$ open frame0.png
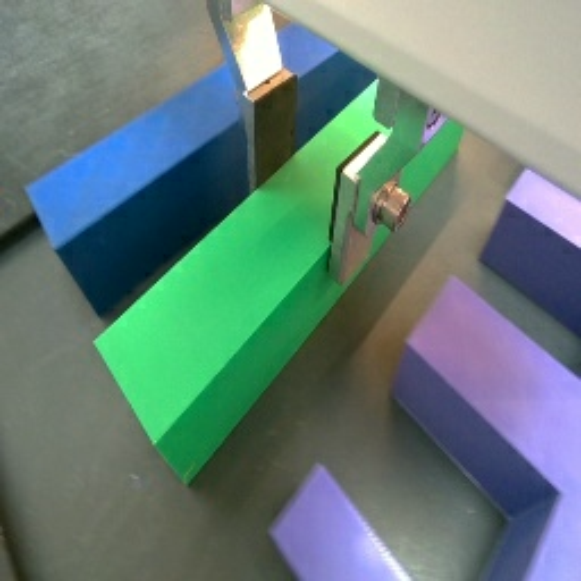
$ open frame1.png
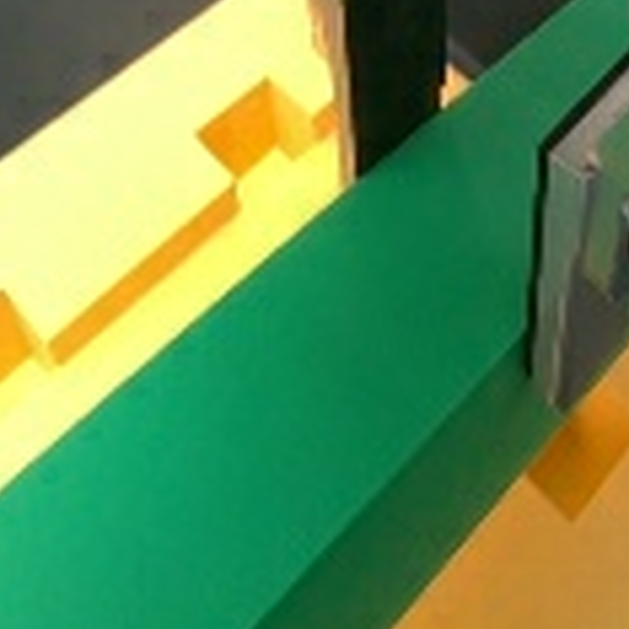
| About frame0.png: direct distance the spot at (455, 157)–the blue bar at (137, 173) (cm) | 17.4 |
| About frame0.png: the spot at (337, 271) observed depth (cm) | 15.1 |
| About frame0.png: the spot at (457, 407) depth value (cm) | 11.6 |
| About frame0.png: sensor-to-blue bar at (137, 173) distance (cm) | 15.5 |
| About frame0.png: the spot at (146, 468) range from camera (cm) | 13.5 |
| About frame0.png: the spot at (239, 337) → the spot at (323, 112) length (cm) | 13.5 |
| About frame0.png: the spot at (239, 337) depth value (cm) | 11.6 |
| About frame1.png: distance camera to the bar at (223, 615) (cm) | 10.7 |
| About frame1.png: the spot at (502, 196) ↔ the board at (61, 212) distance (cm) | 17.2 |
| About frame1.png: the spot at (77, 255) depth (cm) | 26.7 |
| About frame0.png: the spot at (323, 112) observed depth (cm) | 20.9 |
